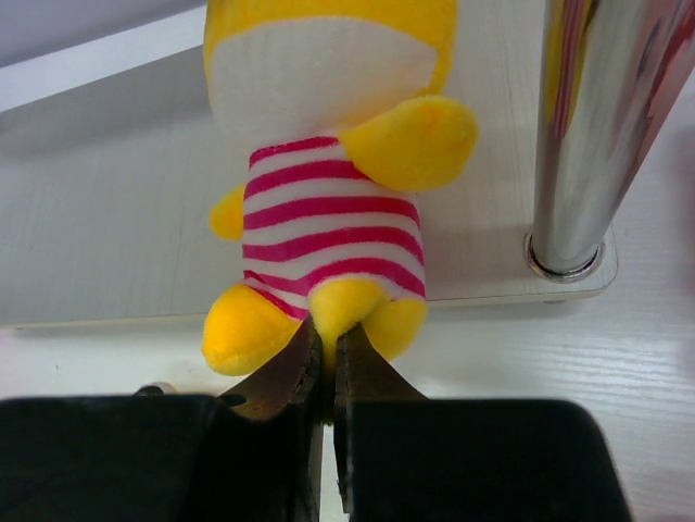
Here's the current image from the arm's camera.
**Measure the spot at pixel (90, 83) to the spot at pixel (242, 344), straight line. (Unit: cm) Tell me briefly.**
About 31.3 centimeters, straight-line.

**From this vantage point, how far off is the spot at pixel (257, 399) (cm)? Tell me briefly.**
Looks like 7.5 centimeters.

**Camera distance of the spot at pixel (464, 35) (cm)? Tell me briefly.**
Close to 22.6 centimeters.

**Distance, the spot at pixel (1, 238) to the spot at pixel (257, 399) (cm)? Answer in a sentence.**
It comes to 37.0 centimeters.

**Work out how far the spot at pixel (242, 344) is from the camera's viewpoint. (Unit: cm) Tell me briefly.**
15.3 centimeters.

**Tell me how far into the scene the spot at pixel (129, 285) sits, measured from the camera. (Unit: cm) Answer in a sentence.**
The spot at pixel (129, 285) sits about 27.0 centimeters away.

